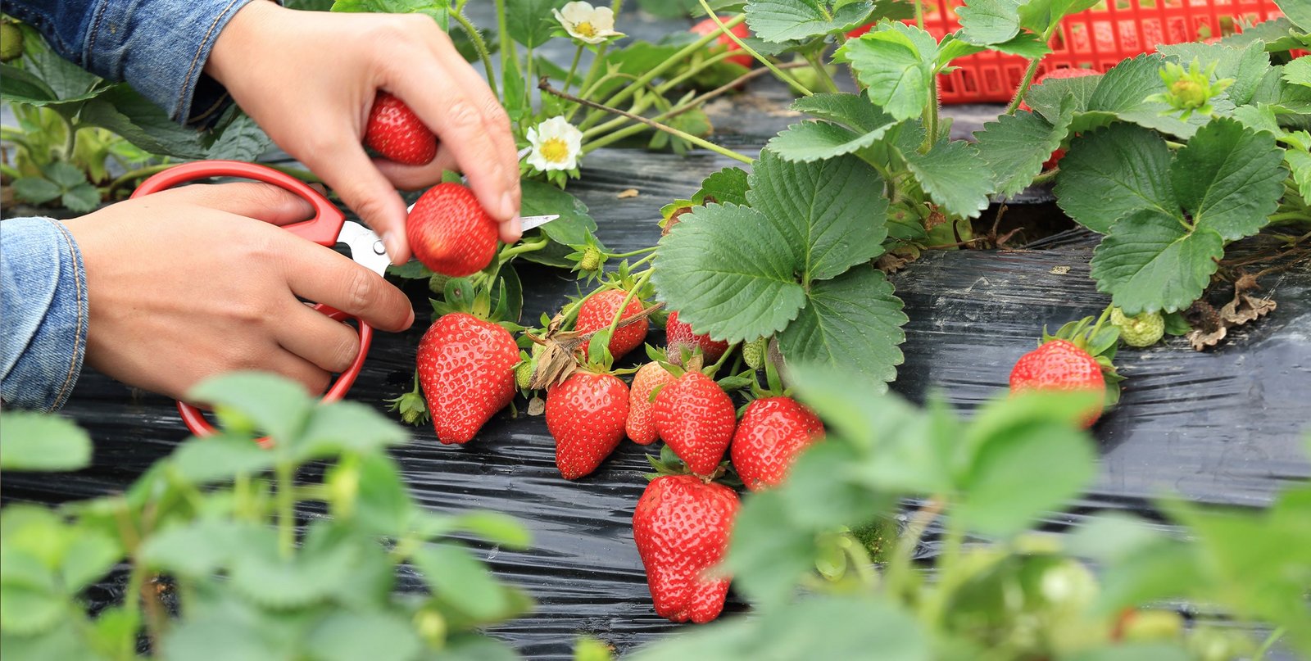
(1) Quick sanity check: the small red strawberry @ [685, 545] more than 30 cm out from the camera?
1: Yes
2: No
Solution: 1: Yes
(2) Distance from camera to the spot at [104, 248]: does it exceed 34 cm?
1: No
2: Yes
Solution: 2: Yes
(3) Is the spot at [202, 6] further back in the scene than the spot at [252, 561]?
1: No
2: Yes
Solution: 2: Yes
(4) how far apart the small red strawberry @ [685, 545] and the spot at [104, 248]
1: 40.7 cm
2: 21.7 cm
Solution: 2: 21.7 cm
(5) What distance separates the spot at [295, 54] from the camera?
1: 25.4 cm
2: 6.9 cm
3: 48.7 cm
4: 13.3 cm
Solution: 3: 48.7 cm
(6) Measure the spot at [202, 6] to the spot at [252, 561], straight line.
1: 169.5 cm
2: 54.0 cm
3: 95.7 cm
4: 30.5 cm
Solution: 4: 30.5 cm
